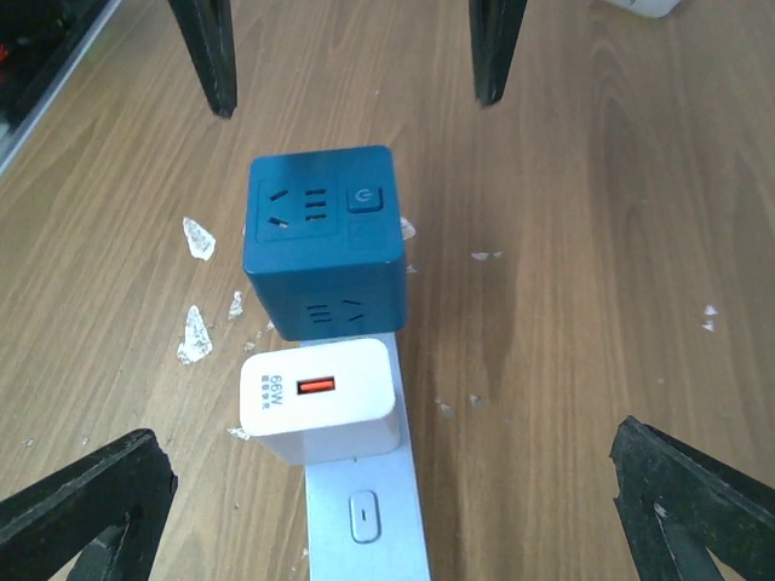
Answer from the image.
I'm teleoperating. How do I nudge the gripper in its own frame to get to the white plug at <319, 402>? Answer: left by 23 mm, down by 27 mm, forward by 49 mm
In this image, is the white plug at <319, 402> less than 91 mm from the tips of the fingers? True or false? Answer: true
